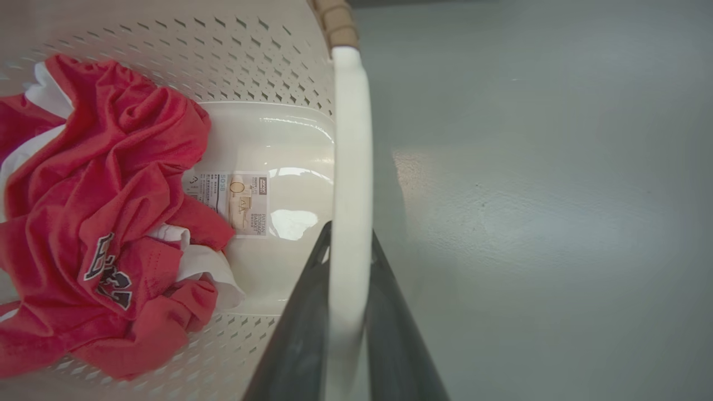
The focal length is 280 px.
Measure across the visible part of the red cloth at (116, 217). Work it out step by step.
Physical size: about 20.7 cm
Opposite edges: (116, 377), (117, 63)
Size in pixels = sqrt((117 - 116)^2 + (377 - 63)^2) = 314 px
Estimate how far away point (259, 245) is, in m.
0.244
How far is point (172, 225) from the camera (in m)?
0.195
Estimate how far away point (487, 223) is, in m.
0.216
